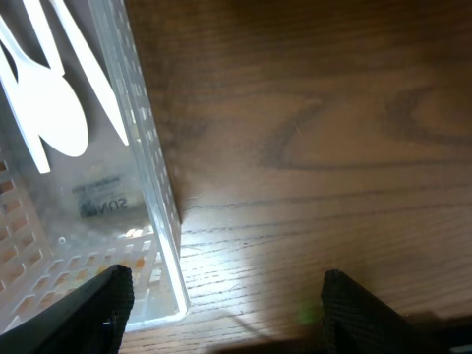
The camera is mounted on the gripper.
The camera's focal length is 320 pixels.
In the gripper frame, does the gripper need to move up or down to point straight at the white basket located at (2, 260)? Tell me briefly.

Go down.

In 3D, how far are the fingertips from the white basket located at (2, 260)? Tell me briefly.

approx 17.9cm

